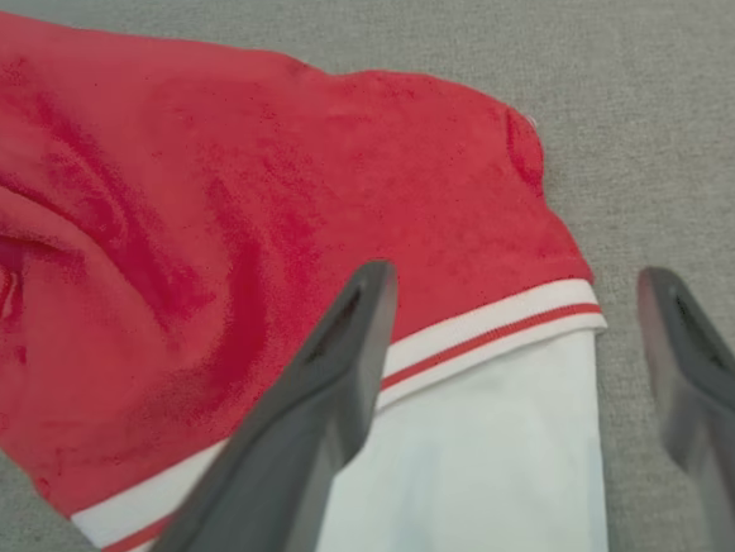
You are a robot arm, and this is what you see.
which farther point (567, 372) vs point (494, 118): Point (494, 118).
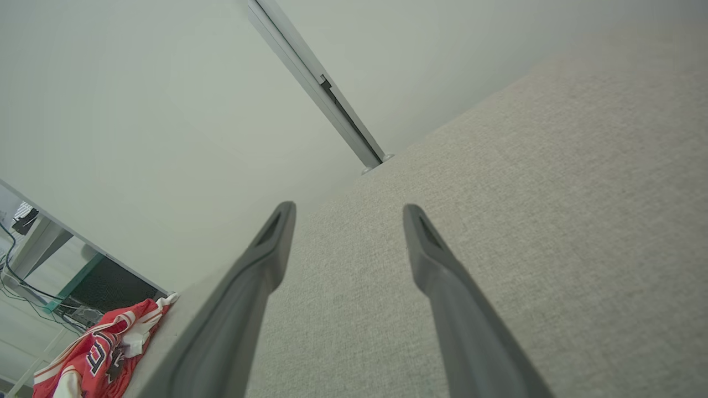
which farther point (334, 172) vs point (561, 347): Point (334, 172).
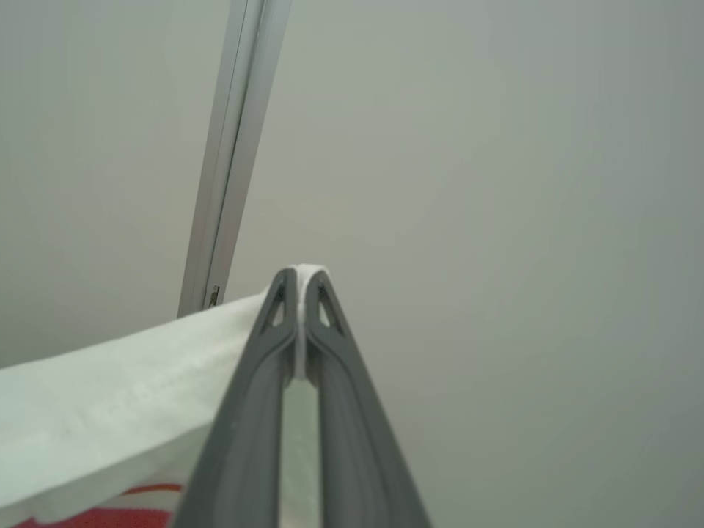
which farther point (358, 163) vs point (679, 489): Point (679, 489).
